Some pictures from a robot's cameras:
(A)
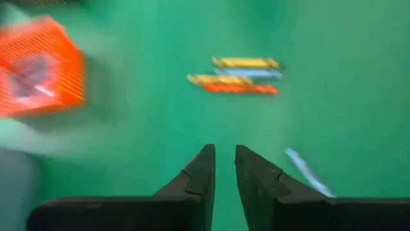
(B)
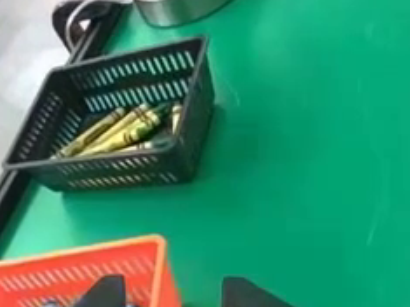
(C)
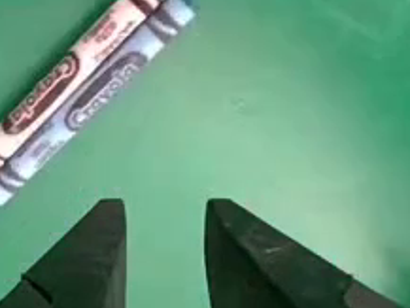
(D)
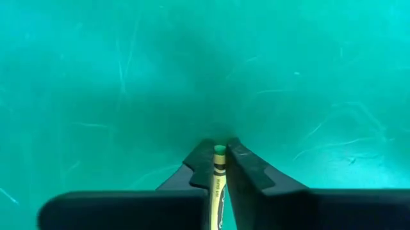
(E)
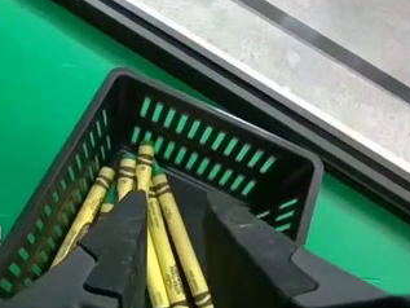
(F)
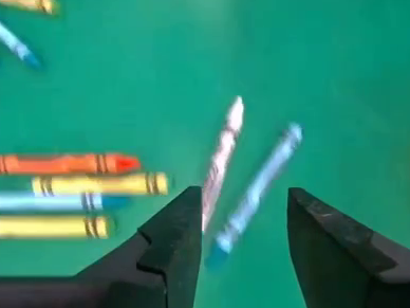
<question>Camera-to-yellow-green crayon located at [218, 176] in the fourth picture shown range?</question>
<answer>0.103 m</answer>
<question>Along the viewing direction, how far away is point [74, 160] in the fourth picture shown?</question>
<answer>0.107 m</answer>
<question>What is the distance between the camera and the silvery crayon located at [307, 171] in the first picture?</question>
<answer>0.235 m</answer>
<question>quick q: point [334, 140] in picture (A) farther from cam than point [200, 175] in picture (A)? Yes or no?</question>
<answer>Yes</answer>
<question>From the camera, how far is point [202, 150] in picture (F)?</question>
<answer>0.200 m</answer>
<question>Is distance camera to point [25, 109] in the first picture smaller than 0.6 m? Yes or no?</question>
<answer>Yes</answer>
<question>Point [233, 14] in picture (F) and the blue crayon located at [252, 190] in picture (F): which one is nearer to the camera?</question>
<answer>The blue crayon located at [252, 190] in picture (F)</answer>
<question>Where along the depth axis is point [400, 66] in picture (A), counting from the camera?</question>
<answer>0.243 m</answer>
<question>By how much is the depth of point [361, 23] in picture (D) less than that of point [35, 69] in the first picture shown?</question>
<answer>0.226 m</answer>
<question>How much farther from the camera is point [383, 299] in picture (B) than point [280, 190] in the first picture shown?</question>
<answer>0.243 m</answer>
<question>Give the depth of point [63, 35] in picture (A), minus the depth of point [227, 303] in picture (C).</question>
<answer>0.192 m</answer>
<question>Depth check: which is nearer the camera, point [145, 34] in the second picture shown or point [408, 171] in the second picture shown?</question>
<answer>Point [408, 171] in the second picture shown</answer>
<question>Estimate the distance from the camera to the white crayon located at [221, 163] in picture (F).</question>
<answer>0.190 m</answer>
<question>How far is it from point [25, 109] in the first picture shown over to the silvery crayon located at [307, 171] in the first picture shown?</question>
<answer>0.373 m</answer>
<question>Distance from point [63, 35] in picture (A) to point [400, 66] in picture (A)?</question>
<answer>0.436 m</answer>
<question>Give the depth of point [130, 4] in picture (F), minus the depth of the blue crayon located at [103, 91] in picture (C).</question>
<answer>0.076 m</answer>
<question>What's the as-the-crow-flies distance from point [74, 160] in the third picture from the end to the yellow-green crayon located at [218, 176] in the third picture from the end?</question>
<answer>0.075 m</answer>
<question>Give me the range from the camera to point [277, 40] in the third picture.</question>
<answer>0.180 m</answer>
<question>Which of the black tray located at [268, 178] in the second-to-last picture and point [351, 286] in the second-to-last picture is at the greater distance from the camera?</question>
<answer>The black tray located at [268, 178] in the second-to-last picture</answer>
